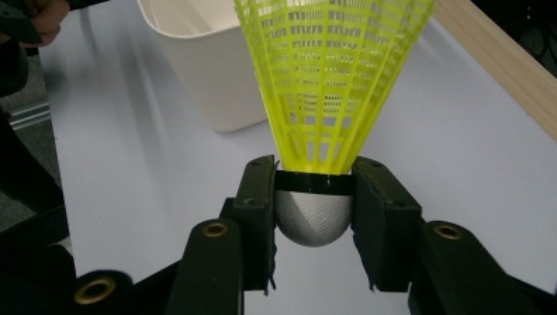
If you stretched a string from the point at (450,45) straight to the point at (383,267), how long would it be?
42.1 centimetres
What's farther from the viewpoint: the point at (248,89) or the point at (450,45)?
The point at (450,45)
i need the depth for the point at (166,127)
35.1 centimetres
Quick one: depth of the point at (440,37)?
40.5 centimetres
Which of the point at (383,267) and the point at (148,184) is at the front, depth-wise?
The point at (383,267)
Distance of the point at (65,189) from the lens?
32.1 centimetres
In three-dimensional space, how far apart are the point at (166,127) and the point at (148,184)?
7.1 centimetres
